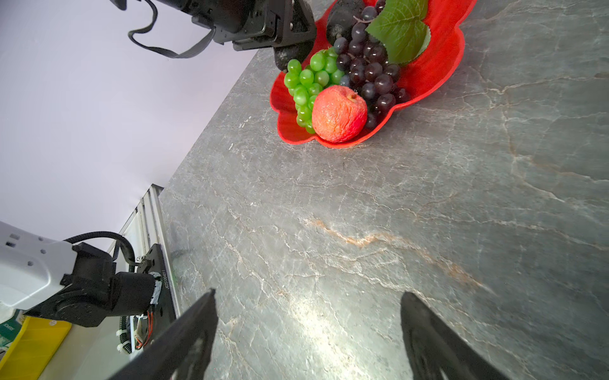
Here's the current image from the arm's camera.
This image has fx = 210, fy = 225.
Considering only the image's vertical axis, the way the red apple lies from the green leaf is down.
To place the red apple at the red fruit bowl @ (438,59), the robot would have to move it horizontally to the right in the image.
